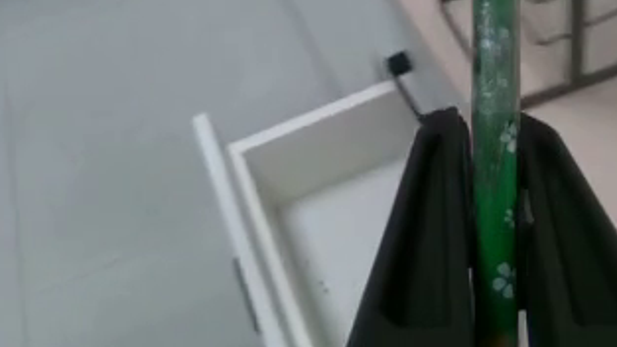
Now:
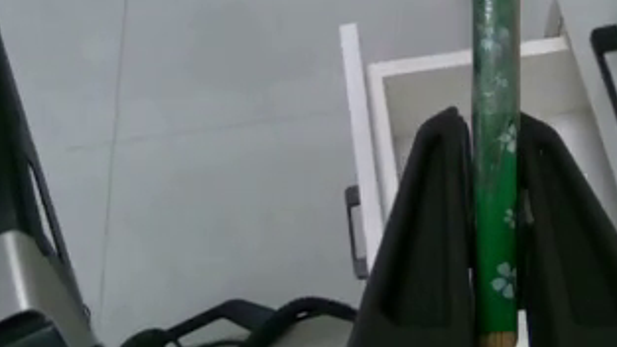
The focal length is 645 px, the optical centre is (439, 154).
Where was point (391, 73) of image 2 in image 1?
[250, 147]
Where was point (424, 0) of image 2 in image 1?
[295, 92]
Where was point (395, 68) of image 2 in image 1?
[253, 141]
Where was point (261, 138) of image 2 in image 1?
[169, 256]
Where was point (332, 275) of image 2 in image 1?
out of view
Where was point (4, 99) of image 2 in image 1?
out of view
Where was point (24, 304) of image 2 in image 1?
out of view
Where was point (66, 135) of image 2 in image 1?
out of view
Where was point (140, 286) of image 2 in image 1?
out of view
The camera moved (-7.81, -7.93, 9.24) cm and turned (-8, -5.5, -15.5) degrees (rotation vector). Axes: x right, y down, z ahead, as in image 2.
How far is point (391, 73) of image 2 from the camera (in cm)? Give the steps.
In image 1: (250, 147)
Lens distortion: small
Without the rotation = (250, 147) rotated by (8, 5.5, 15.5) degrees = (333, 16)
Parallax in x = 333 - 391 = -58 px
Pixels from centre = 333 - 439 = -106 px
Depth = (focal length · move right - pixels from centre · move ahead) / parallax = (645 · (-7.81) - (-106) · 9.24) / (-58) = (-5037.45 - (-979.44)) / (-58) = -4058.01 / (-58) = 70.0 cm
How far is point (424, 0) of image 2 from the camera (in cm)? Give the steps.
In image 1: (295, 92)
Lens distortion: small
Without the rotation = (295, 92) rotated by (8, 5.5, 15.5) degrees = (389, -27)
Parallax in x = 389 - 424 = -35 px
Pixels from centre = 389 - 439 = -50 px
Depth = (focal length · move right - pixels from centre · move ahead) / parallax = (645 · (-7.81) - (-50) · 9.24) / (-35) = (-5037.45 - (-462)) / (-35) = -4575.45 / (-35) = 130.7 cm
